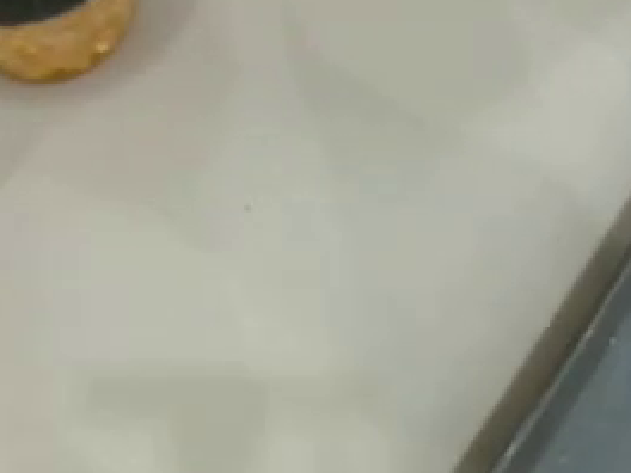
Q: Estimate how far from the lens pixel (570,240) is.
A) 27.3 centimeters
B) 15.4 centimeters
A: A
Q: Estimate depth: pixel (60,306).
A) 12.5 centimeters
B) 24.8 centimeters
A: B
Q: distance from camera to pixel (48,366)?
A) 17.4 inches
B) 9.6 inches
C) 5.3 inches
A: B
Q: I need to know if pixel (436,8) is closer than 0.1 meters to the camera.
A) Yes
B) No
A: B
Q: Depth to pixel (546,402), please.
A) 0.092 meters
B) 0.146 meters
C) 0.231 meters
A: C
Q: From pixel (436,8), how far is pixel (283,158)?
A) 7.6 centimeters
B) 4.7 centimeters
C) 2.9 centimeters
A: A
